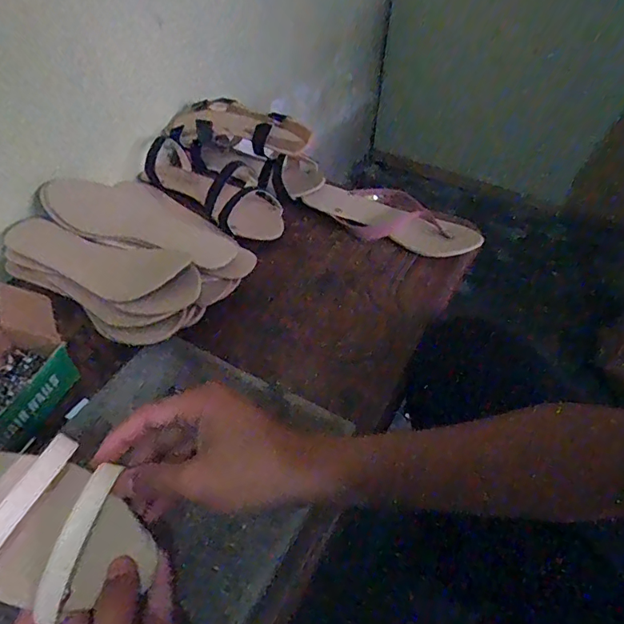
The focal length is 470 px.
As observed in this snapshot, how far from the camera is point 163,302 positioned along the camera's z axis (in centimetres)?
45.3

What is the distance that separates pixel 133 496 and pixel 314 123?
39.17 inches

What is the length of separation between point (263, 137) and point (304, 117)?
22.03 inches

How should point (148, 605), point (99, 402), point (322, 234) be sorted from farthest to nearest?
point (322, 234) > point (99, 402) > point (148, 605)

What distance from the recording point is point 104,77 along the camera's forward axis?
58.1 cm

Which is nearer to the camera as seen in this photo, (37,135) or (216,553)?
(216,553)

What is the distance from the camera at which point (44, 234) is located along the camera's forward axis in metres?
0.520

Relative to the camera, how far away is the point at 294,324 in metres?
0.506

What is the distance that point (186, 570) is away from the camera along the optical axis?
0.320 metres

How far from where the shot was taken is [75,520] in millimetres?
281

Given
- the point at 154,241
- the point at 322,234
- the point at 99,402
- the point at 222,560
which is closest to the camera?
the point at 222,560

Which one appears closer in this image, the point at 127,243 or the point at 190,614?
the point at 190,614

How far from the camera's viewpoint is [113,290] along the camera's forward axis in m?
0.472

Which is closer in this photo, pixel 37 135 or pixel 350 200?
pixel 37 135

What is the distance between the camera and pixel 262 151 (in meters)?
0.603

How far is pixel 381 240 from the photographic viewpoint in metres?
0.586

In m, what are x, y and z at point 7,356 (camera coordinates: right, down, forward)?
(-0.279, 0.041, 0.443)

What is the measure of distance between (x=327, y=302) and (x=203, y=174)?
275 mm

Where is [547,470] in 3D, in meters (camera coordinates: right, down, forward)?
(0.176, 0.118, 0.339)

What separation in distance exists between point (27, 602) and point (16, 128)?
455 millimetres

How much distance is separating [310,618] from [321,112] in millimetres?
994

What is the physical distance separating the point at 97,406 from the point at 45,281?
163 millimetres

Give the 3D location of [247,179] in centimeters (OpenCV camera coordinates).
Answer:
(-8.5, -17.6, 63.9)
